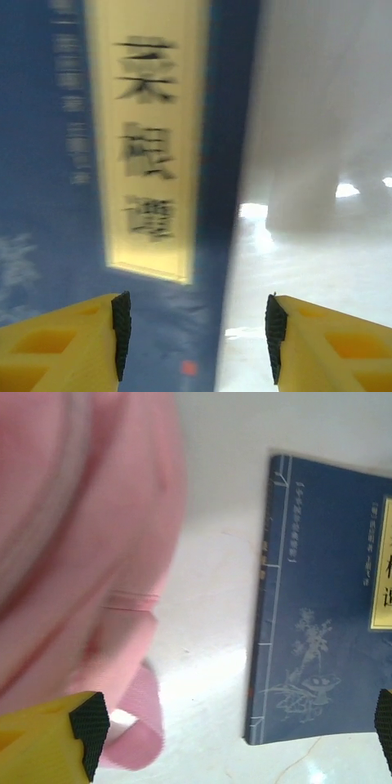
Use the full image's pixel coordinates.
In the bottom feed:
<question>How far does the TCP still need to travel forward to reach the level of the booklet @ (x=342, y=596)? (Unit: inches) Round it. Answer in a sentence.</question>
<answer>To be level with the booklet @ (x=342, y=596), the gripper must still advance 5 in.</answer>
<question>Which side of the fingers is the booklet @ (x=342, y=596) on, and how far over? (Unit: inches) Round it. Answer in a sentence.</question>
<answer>The arm's lateral step to align the jaws with the booklet @ (x=342, y=596) is 3 in to the right.</answer>
